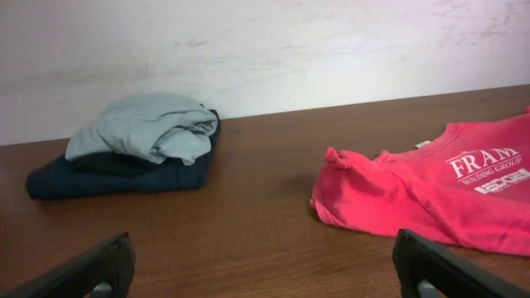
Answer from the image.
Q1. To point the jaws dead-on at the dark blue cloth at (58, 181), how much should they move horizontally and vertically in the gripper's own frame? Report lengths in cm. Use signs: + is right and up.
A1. -29.5, -13.6

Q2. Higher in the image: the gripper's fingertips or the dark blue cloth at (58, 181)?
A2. the dark blue cloth at (58, 181)

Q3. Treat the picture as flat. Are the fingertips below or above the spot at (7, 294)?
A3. above

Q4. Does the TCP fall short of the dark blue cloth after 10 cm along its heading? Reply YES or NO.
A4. YES

